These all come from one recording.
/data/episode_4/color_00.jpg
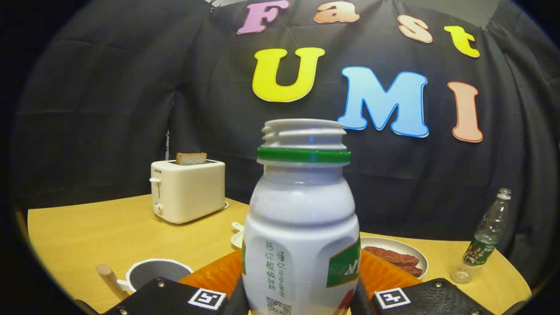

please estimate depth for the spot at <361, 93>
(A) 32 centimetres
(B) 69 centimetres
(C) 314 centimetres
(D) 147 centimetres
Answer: B
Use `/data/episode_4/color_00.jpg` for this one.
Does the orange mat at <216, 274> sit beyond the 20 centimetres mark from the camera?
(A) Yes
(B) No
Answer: B
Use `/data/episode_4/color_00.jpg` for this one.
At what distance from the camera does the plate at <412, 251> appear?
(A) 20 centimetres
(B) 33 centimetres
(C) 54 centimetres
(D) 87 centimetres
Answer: B
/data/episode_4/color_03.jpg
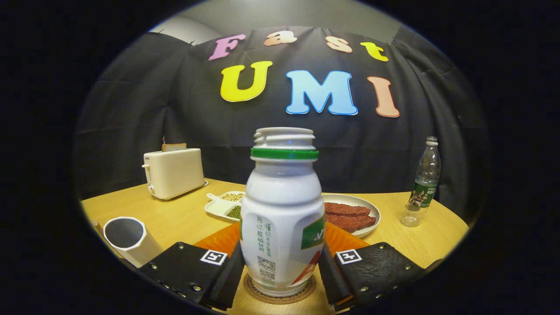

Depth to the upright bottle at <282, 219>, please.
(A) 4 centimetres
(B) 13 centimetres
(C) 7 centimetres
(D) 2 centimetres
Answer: C
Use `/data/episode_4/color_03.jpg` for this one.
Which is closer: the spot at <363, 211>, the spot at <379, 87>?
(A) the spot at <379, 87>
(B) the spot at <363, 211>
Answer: B
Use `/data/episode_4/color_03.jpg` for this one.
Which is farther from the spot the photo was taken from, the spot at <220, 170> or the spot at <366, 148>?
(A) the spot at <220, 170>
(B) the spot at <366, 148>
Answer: A
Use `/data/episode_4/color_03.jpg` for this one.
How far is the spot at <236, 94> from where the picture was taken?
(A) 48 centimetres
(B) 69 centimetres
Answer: B
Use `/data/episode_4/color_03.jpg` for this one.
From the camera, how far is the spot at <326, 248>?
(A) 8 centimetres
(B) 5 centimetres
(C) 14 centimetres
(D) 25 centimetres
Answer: A
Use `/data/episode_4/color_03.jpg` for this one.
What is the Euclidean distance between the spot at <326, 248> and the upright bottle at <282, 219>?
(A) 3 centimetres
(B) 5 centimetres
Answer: B
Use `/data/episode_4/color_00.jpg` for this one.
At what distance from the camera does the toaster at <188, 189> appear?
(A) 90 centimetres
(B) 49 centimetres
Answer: B
